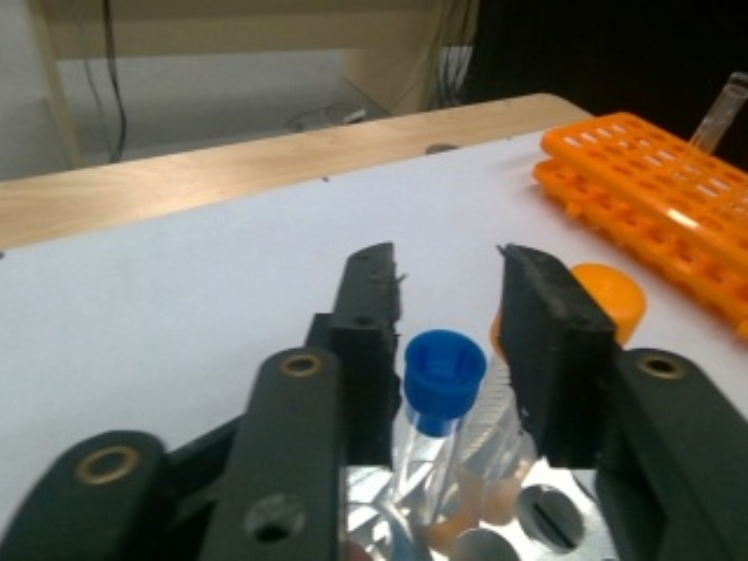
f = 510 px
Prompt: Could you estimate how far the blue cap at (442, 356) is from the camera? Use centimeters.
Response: 8.9 cm

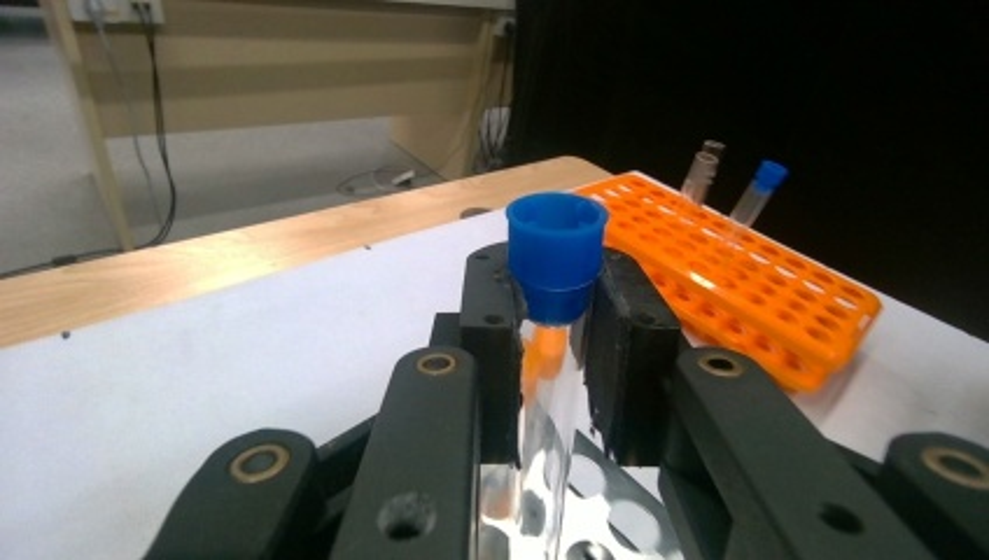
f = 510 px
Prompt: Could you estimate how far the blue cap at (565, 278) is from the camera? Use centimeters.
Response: 9.4 cm

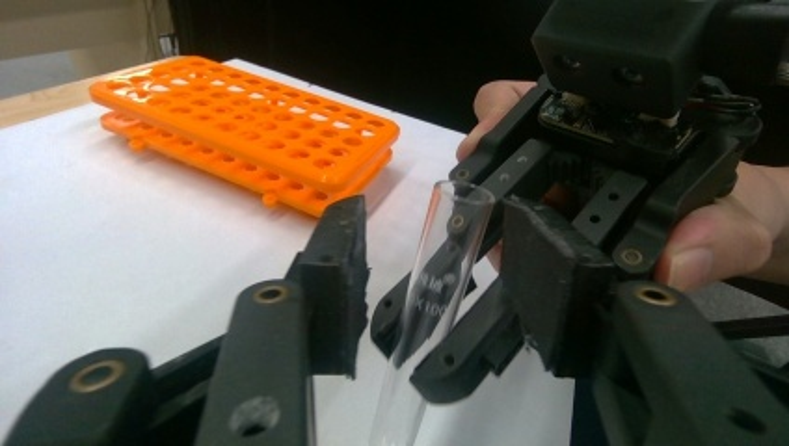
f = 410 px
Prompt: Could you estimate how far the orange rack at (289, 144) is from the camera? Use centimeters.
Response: 31.1 cm

